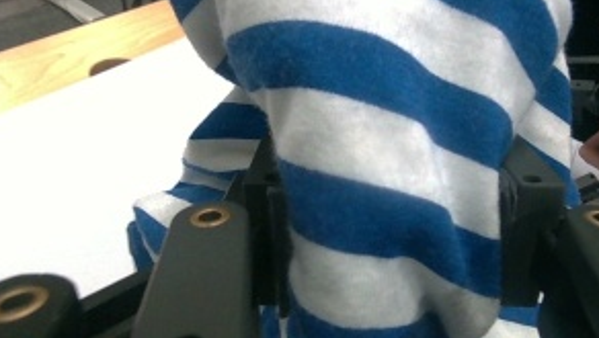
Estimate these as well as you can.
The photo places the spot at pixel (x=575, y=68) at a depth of 333 mm.
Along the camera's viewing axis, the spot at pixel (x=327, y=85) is 69 mm out.
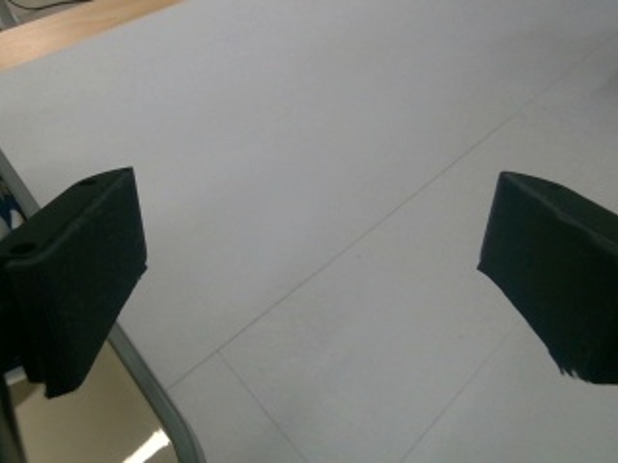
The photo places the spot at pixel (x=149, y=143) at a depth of 283 mm.
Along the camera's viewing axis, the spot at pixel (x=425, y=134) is 309 mm out.
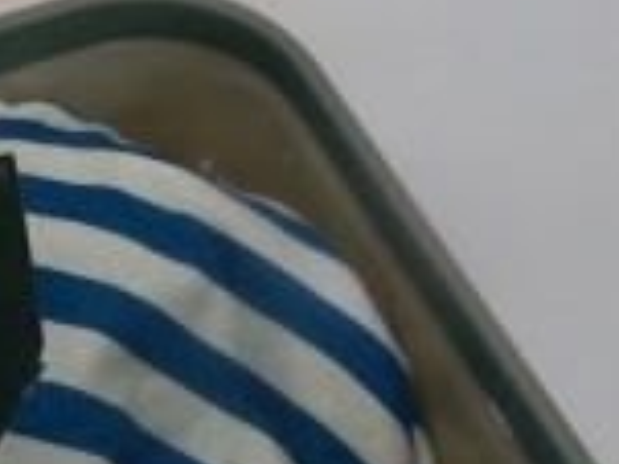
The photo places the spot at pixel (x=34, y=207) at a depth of 157 mm.
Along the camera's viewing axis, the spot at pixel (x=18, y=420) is 136 mm out.
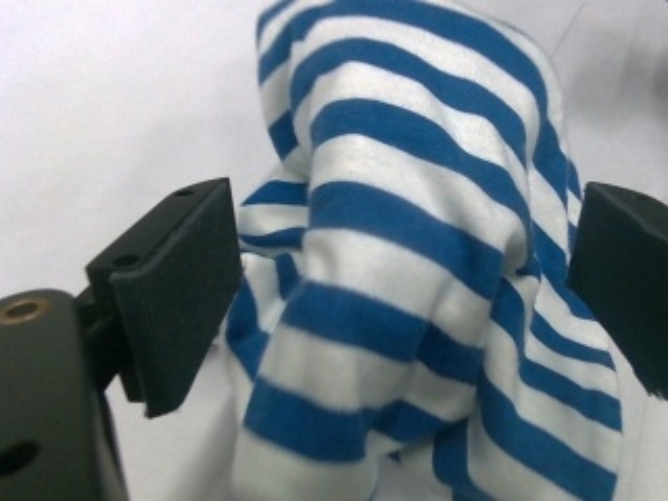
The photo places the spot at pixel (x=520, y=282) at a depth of 98 mm.
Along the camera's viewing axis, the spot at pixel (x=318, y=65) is 101 mm out.
